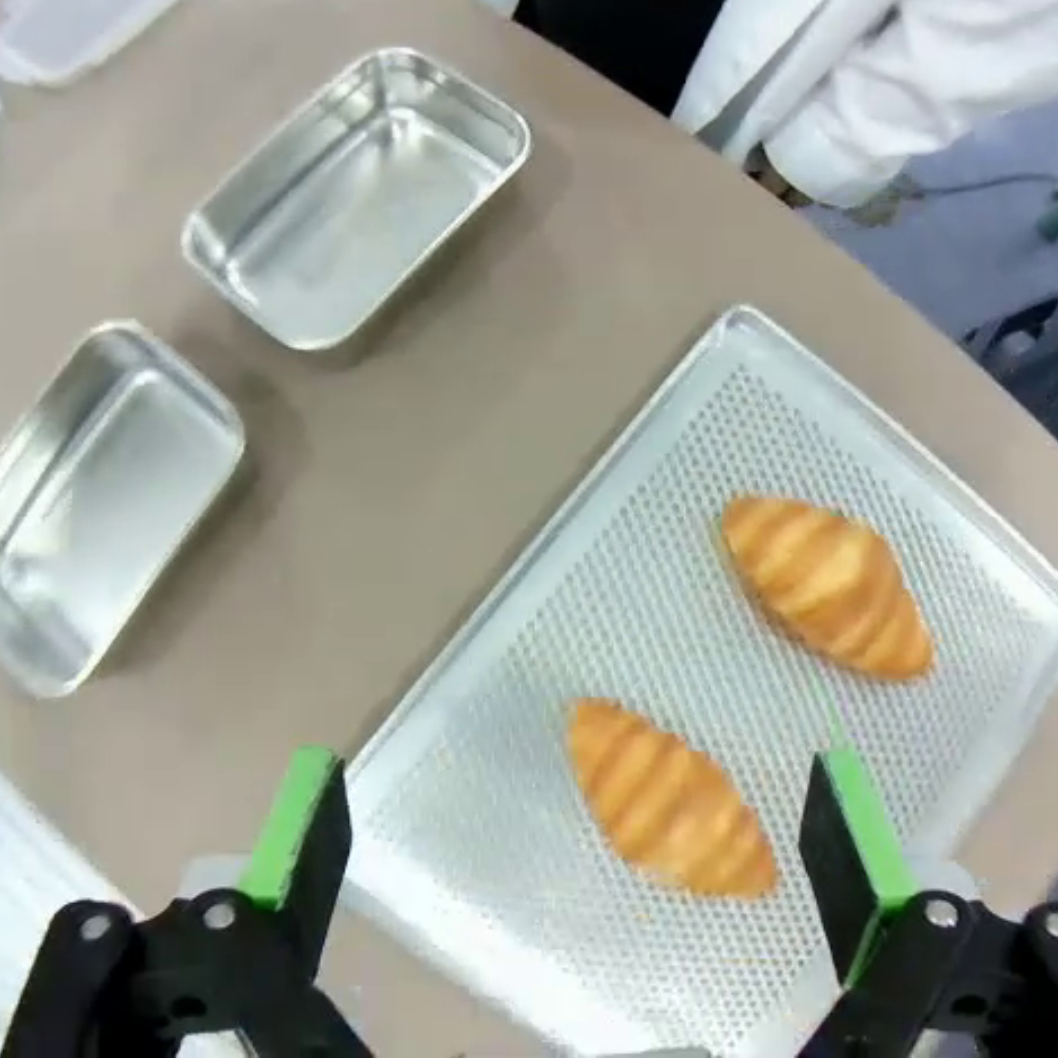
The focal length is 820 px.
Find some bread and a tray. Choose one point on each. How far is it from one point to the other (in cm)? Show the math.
Bread: at (671, 810), depth ~ 38.3 cm
Tray: at (483, 865), depth ~ 41.7 cm
Gap across the image ~ 10.6 cm
Depth gap = 41.7 - 38.3 = 3.4 cm
Total distance = sqrt(gap across the image**2 + depth gap**2) = sqrt(10.6**2 + 3.4**2) = 11.1 cm
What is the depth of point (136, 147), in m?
0.454
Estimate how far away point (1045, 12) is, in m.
0.345
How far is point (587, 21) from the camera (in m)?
0.515
